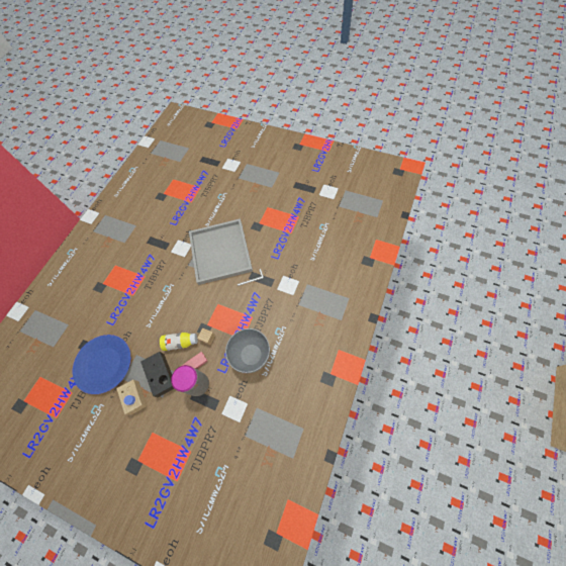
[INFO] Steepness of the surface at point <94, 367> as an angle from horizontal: 0 deg
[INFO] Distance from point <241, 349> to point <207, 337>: 0.103 meters
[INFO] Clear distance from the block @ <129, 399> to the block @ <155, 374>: 0.034 meters
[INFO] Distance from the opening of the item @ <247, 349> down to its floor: 0.063 meters
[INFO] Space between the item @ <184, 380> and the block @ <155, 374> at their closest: 0.027 meters
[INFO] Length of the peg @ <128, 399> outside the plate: 0.015 meters
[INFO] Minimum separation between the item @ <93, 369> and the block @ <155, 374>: 0.039 meters
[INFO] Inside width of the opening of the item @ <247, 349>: 0.117 meters
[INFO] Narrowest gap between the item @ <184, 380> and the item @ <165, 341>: 0.076 meters
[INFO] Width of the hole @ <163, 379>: 0.026 meters
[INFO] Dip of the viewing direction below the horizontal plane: 65 deg
